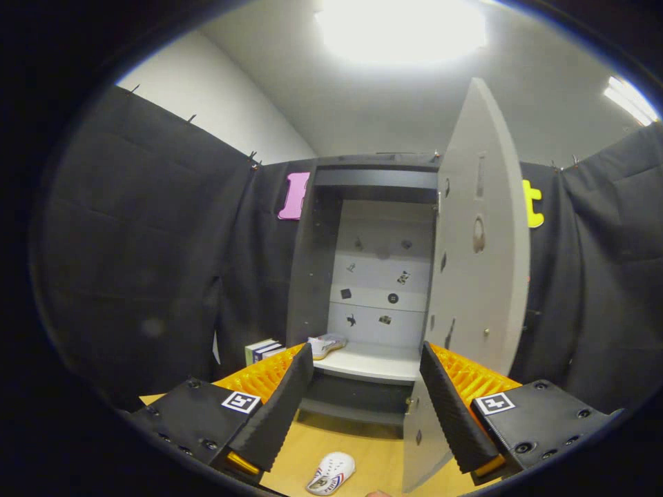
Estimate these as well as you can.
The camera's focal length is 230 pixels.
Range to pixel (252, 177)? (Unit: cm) 121.1 cm
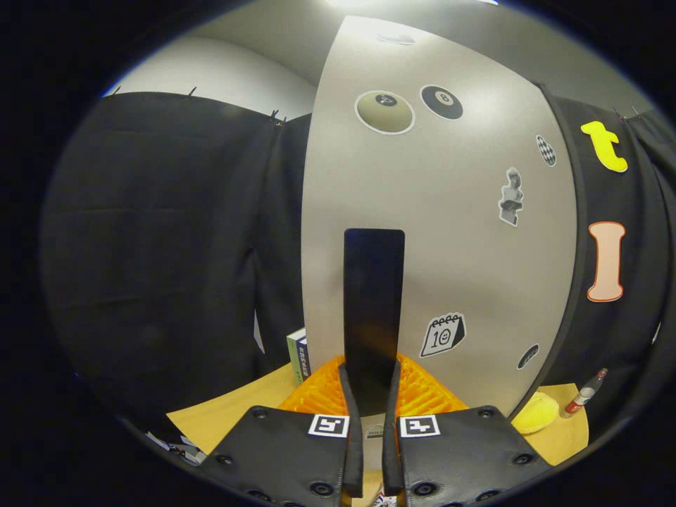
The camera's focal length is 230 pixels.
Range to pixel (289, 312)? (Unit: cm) 98.7 cm
